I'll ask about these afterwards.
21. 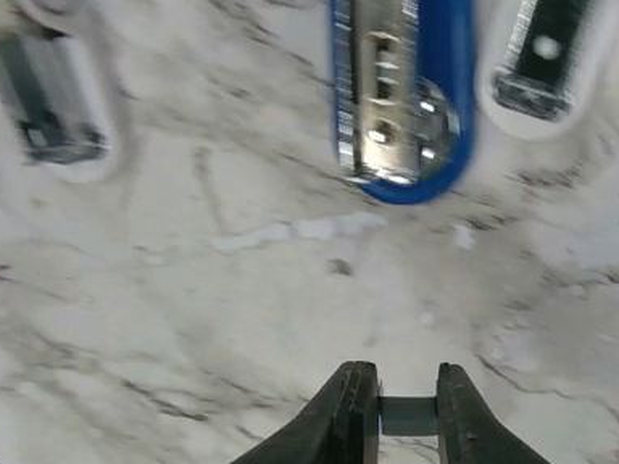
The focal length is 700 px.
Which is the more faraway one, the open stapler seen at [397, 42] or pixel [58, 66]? pixel [58, 66]
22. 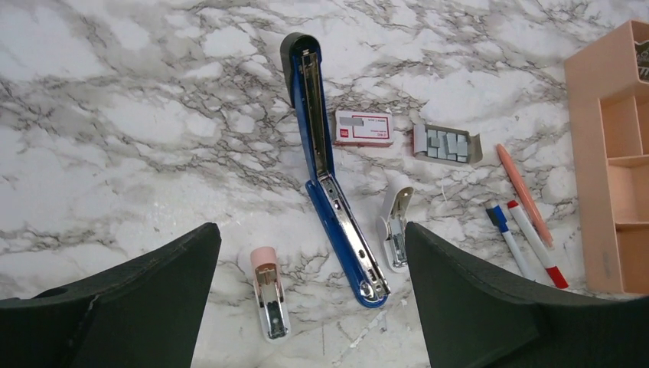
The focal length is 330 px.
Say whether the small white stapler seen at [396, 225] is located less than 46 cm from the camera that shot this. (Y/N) Y.
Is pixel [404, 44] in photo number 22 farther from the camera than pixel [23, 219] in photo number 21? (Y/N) Y.
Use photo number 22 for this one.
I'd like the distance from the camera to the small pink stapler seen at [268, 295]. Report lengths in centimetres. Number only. 31.8
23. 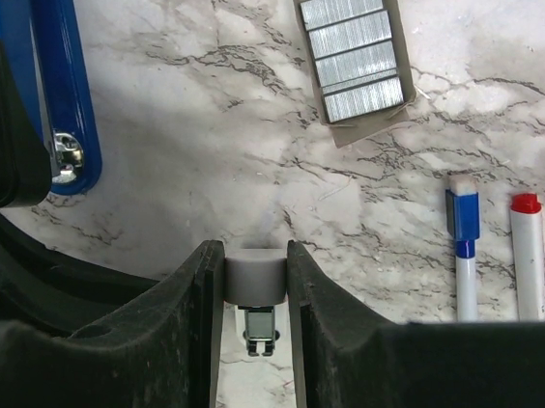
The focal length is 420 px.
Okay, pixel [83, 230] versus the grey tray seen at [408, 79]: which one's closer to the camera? grey tray seen at [408, 79]
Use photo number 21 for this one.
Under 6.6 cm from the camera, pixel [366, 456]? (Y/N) N.
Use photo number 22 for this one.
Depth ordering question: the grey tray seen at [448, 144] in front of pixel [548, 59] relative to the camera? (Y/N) Y.
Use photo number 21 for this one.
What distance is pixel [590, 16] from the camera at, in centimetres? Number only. 14.8
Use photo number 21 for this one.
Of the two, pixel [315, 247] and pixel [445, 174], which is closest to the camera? pixel [445, 174]
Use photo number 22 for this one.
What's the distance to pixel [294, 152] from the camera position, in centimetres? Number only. 36.8
